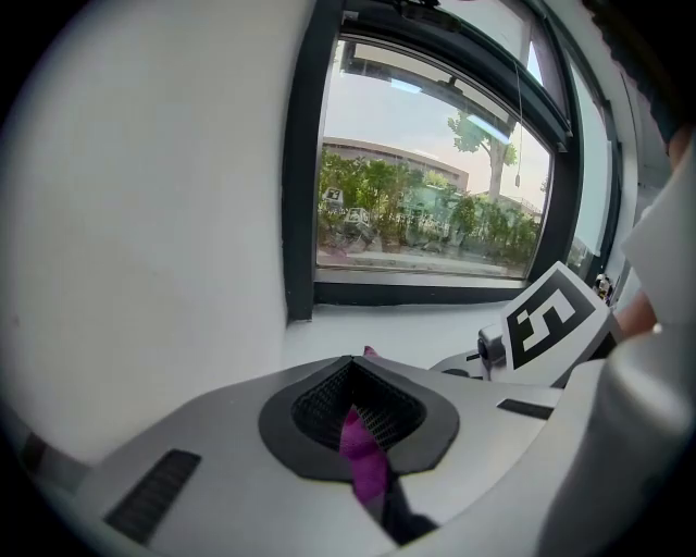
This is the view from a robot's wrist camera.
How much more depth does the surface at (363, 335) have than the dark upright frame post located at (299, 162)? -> 8.9 cm.
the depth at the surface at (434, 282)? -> 36.3 cm.
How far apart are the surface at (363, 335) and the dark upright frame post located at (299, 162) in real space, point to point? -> 27.1 cm.
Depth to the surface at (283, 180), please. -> 18.4 cm.
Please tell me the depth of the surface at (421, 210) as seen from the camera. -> 37.3 cm.
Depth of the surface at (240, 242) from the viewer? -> 10.5 cm.
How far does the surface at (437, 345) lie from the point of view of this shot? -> 25.6 cm.
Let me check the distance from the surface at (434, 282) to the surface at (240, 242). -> 38.3 cm.
